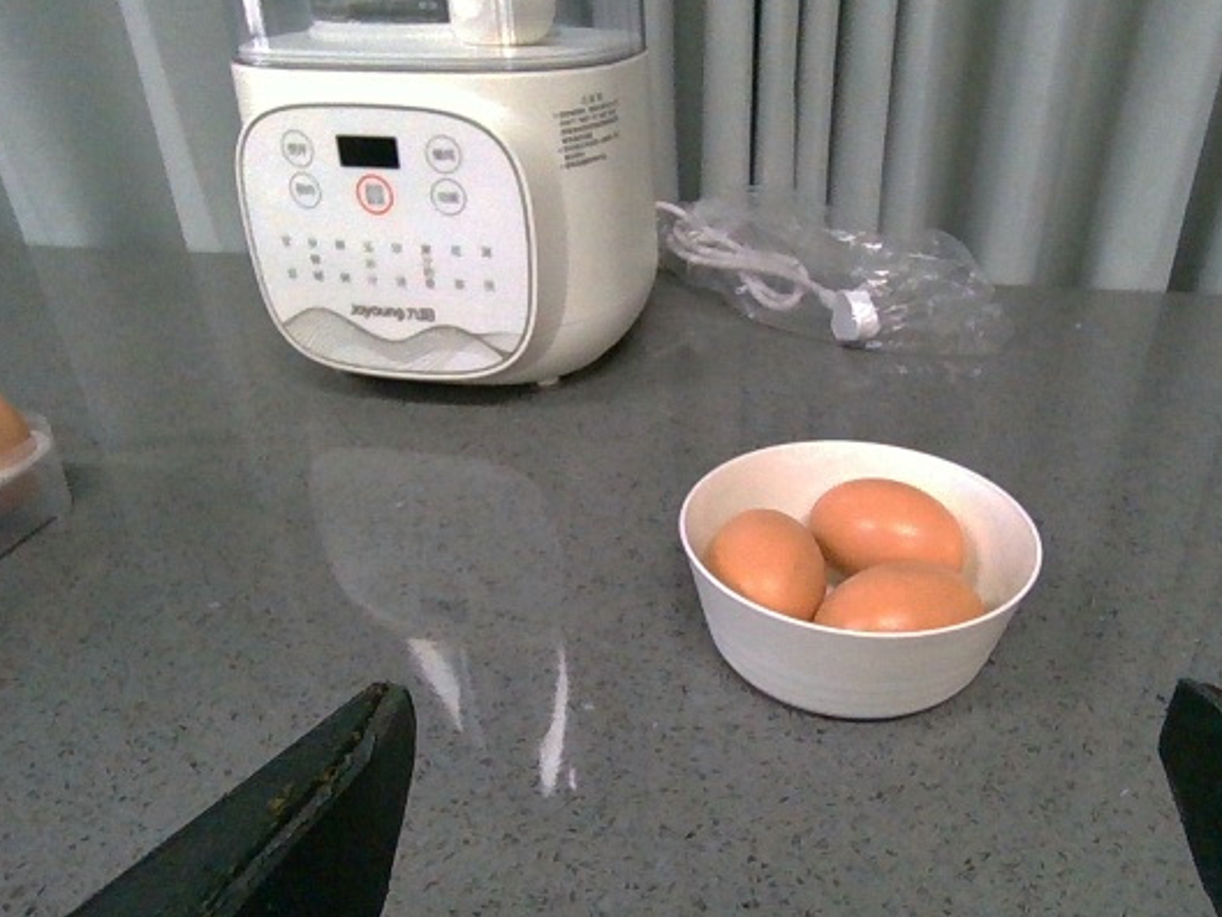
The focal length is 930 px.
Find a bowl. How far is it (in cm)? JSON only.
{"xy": [845, 675], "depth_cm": 27.4}
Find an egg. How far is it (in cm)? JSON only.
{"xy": [764, 554], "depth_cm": 30.3}
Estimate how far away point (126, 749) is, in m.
0.282
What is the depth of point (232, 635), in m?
0.329
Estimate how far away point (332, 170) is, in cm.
42.8
